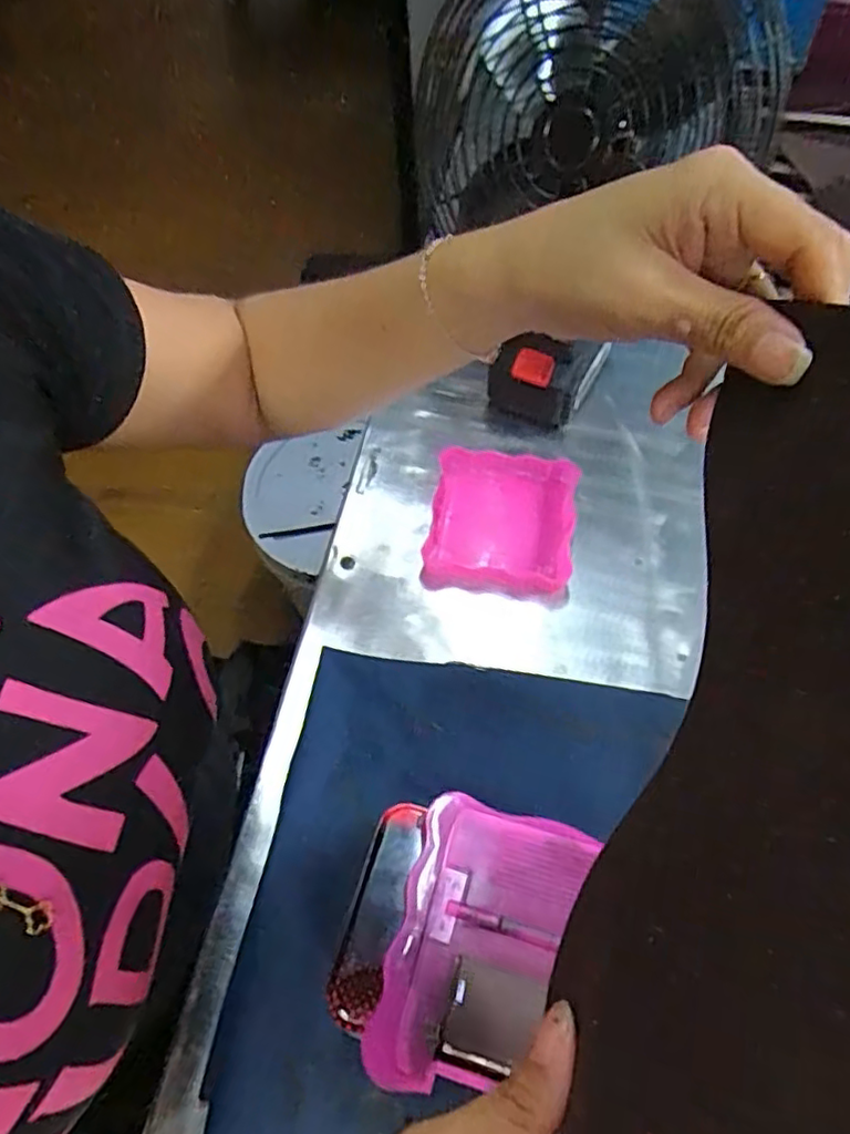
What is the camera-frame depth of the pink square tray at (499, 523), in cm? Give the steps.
Edge pixels: (421, 550), (572, 568)
True span across the view ≈ 11.5 cm
Span in pixels = √((572 - 421)² + (568 - 550)²) = 152 px
Focal length ≈ 680 px
Distance from the camera = focal length × true span / span in pixels = 680 × 11.5 / 152 = 51.4 cm
